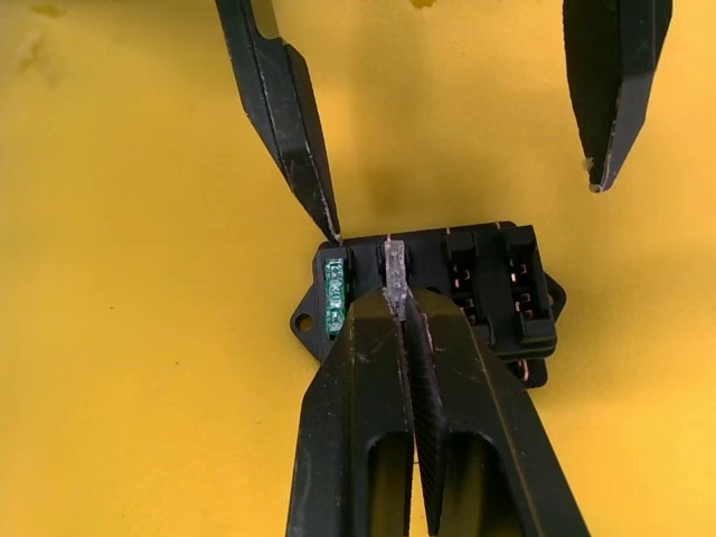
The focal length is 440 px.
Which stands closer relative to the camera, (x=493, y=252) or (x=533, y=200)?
(x=493, y=252)

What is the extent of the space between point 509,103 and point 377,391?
126 millimetres

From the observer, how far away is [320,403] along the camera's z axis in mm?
64

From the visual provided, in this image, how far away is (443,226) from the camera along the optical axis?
143 millimetres

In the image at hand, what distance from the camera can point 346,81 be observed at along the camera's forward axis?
156mm

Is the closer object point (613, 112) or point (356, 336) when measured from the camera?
point (356, 336)

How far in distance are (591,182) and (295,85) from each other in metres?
0.081

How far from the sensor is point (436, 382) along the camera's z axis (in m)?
0.065

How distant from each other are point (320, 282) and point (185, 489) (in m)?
0.070

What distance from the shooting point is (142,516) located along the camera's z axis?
120 mm

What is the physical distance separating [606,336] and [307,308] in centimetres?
9.1

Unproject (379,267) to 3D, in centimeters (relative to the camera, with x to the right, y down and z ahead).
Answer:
(0.6, 0.0, 11.7)

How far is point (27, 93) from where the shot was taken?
16.0cm

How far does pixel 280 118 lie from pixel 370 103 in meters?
0.060

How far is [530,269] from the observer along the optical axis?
4.51 inches

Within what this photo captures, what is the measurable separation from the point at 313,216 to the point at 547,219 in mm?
77

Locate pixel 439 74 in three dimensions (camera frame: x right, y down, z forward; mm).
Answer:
(29, -69, 155)

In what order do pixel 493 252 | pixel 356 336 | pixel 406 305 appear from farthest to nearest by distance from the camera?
pixel 493 252, pixel 406 305, pixel 356 336

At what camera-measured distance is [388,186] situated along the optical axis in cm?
14.6

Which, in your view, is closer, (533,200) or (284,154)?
(284,154)

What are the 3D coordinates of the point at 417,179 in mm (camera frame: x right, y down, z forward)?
(20, -29, 146)

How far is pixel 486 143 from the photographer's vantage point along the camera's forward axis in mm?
148

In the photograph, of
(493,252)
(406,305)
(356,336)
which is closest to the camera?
(356,336)
